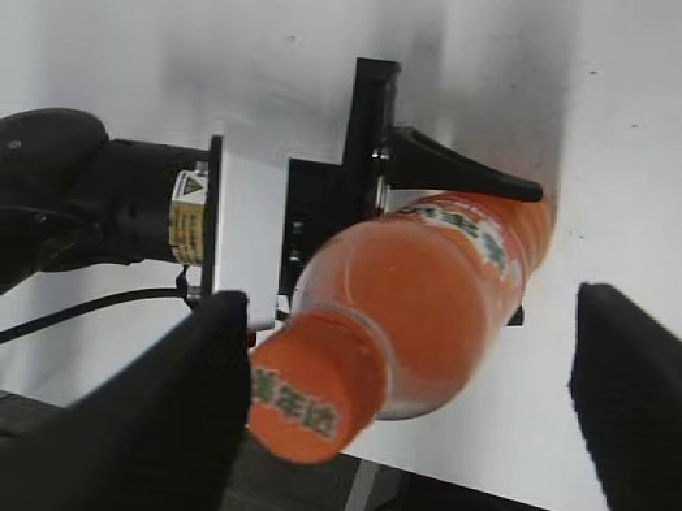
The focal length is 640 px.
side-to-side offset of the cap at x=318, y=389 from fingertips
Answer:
2.0 cm to the left
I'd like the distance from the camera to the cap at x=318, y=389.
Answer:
~13.3 cm
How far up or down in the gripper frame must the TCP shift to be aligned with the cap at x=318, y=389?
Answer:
1.8 cm down
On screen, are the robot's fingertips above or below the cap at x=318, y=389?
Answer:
above
